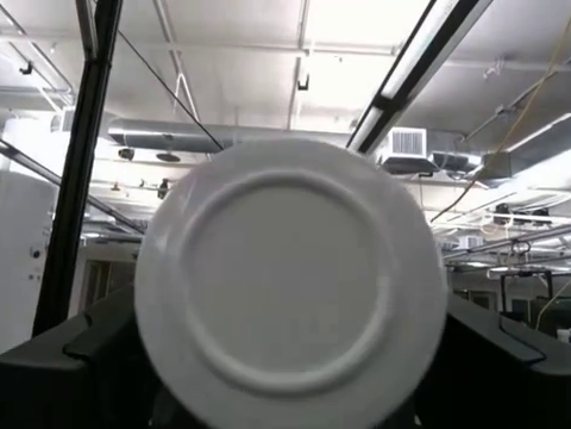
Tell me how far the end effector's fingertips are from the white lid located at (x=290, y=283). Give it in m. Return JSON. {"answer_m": 0.050}
